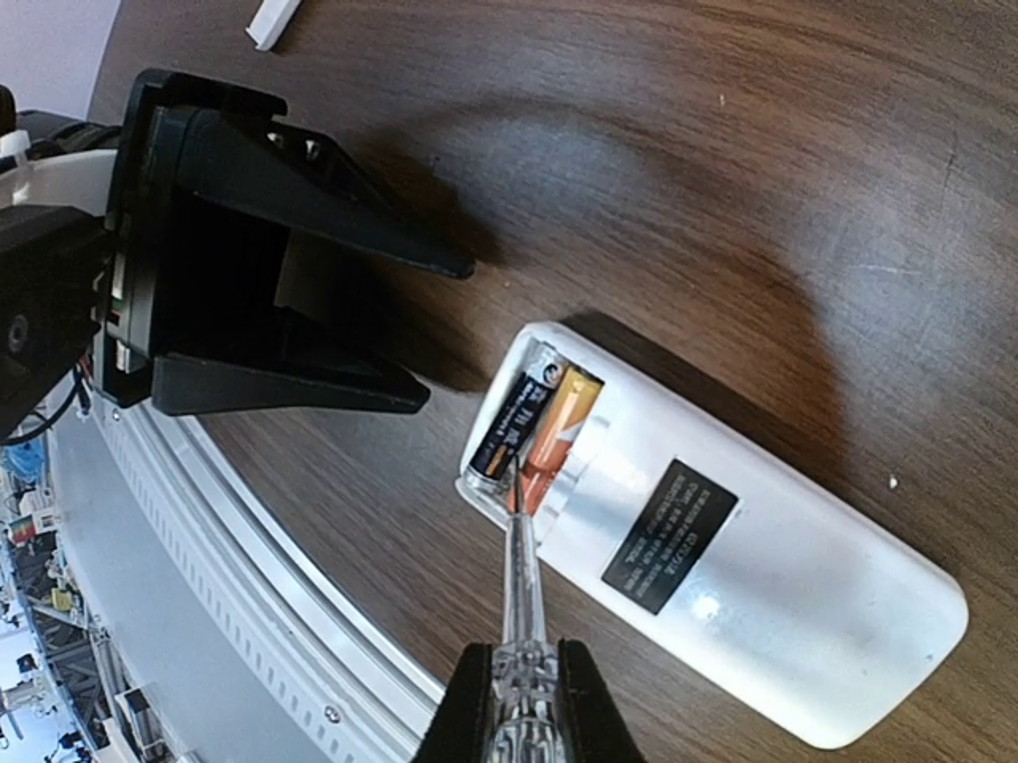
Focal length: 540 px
Judging by the image, how wide do you think the silvery-grey battery at (x=528, y=398) is, in centimetres? Digits only.
=> 1.0
what depth is the silvery-grey battery at (x=528, y=398) at
(Unit: centimetres) Digits only.
=> 13.3
please estimate depth for the orange battery at (x=578, y=393)
(Unit: centimetres) Digits only.
=> 12.6
